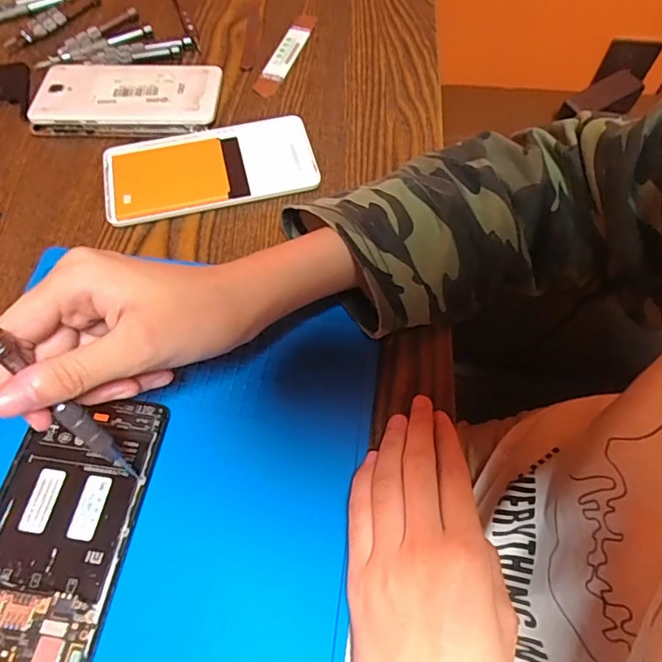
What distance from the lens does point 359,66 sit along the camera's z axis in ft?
1.47

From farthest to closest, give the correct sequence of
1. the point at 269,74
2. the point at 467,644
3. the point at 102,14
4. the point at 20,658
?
the point at 102,14 → the point at 269,74 → the point at 20,658 → the point at 467,644

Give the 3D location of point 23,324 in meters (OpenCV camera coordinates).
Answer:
(-0.125, -0.003, 0.208)

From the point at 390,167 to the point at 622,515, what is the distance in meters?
0.29

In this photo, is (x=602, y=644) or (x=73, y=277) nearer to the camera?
(x=73, y=277)

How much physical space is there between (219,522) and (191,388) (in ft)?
0.26

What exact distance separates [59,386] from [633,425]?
0.32 m

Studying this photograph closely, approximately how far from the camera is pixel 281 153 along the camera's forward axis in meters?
0.40

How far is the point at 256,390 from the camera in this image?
0.29 metres

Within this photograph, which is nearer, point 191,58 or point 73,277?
point 73,277

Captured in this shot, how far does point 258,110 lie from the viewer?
0.42 m

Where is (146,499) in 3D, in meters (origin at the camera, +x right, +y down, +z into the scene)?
(-0.095, 0.086, 0.262)

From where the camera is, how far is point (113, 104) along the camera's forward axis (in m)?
0.40

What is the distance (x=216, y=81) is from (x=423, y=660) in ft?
1.39

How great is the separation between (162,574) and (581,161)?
0.33 metres

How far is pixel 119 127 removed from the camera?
0.40 metres

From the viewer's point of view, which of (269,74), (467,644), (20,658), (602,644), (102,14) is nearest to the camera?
(467,644)

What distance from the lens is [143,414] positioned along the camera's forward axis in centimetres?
28.5

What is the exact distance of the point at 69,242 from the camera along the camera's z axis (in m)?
0.35

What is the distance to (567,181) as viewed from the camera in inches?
12.42

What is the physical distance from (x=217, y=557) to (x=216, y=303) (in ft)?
0.41

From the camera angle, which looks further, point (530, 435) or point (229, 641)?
point (530, 435)

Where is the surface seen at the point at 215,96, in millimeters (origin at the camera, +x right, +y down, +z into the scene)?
(-93, -189, 412)
